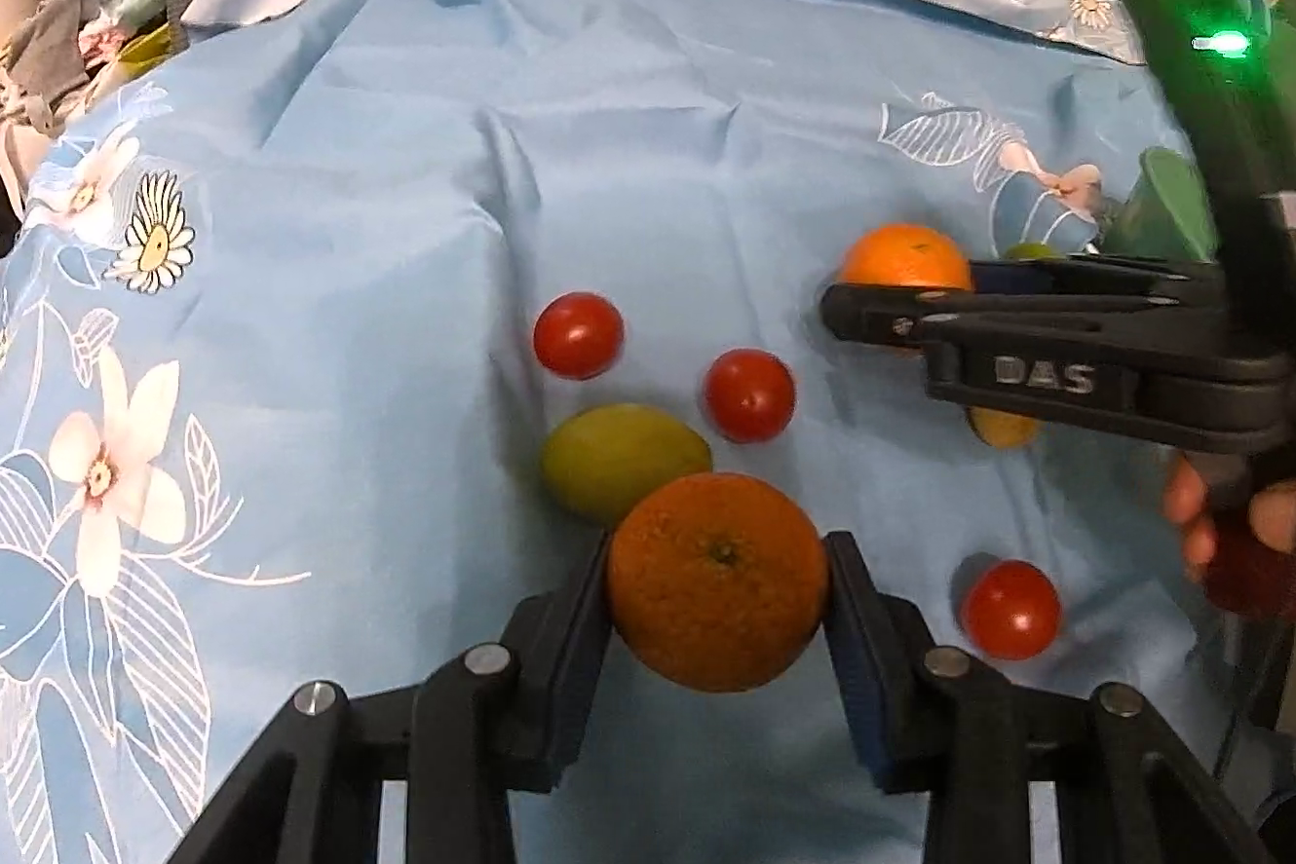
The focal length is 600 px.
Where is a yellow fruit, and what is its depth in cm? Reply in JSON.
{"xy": [1007, 431], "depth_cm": 20.0}
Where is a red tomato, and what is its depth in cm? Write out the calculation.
Pixel: (579, 334)
Edges: (533, 336), (624, 336)
Span in the image = 624 - 533 = 91 px
Physical span: about 2.9 cm
Depth = focal length * physical span / span in the image = 600 * 2.9 / 91 = 19.1 cm
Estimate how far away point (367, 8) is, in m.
0.288
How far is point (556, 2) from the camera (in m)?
0.330
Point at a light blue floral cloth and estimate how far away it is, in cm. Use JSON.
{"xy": [254, 408], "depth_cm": 15.0}
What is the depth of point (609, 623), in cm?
10.2
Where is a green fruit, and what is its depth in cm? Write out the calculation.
Pixel: (606, 457)
Edges: (552, 495), (679, 421)
Span in the image = sqrt((679 - 552)^2 + (495 - 421)^2) = 147 px
Physical span: about 3.8 cm
Depth = focal length * physical span / span in the image = 600 * 3.8 / 147 = 15.5 cm
